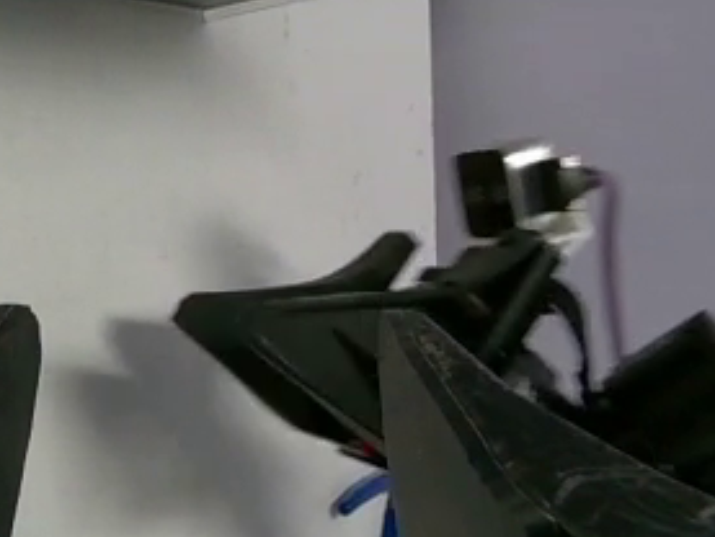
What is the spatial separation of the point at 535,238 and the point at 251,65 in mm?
216

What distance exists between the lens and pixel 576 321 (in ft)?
1.484

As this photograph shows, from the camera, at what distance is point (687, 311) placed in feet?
2.692

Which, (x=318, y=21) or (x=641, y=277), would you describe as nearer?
(x=318, y=21)

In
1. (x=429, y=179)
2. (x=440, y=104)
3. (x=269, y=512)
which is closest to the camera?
(x=269, y=512)

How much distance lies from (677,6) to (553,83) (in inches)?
4.62

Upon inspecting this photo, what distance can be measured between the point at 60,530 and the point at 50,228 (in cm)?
11.5

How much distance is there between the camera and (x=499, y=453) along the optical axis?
0.303 feet

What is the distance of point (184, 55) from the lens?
48.8 cm

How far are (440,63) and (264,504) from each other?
542 millimetres

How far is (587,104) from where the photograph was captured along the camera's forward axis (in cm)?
88.7

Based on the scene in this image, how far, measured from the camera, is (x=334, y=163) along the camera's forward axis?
2.142 ft

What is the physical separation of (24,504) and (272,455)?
0.197 m

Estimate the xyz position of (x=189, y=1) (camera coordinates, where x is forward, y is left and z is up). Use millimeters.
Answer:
(476, 81, 128)

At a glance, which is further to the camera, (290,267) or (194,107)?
(290,267)

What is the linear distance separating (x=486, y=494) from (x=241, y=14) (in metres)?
0.487

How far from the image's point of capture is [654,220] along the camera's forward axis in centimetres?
84.6

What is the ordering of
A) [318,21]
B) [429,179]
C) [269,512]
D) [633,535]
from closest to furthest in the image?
[633,535] < [269,512] < [318,21] < [429,179]

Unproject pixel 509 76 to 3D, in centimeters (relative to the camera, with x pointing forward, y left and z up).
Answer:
(92.0, -13.4, 17.3)

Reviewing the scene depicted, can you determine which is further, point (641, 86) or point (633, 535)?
point (641, 86)

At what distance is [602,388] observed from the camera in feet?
1.428

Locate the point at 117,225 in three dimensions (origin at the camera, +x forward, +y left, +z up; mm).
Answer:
(425, 103, 18)

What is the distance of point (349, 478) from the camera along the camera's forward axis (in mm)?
631
